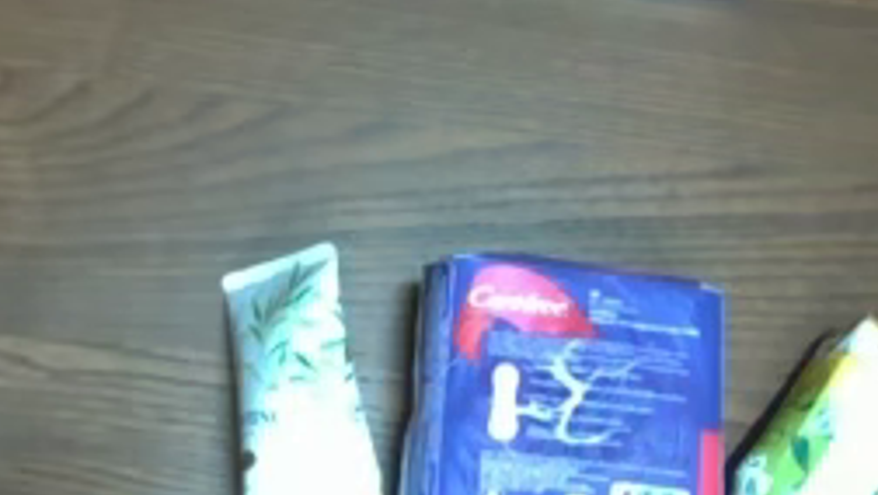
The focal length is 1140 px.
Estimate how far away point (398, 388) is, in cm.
51.1
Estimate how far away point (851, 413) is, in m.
0.499
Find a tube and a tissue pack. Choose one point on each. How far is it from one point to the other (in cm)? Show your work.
Tube: pixel (311, 493), depth ≈ 44.5 cm
Tissue pack: pixel (569, 378), depth ≈ 46.3 cm
Offset across the image ≈ 11.3 cm
Depth offset = 46.3 − 44.5 = 1.8 cm
Distance = √(offset across the image² + depth offset²) = √(11.3² + 1.8²) = 11.4 cm
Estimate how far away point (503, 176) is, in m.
0.544
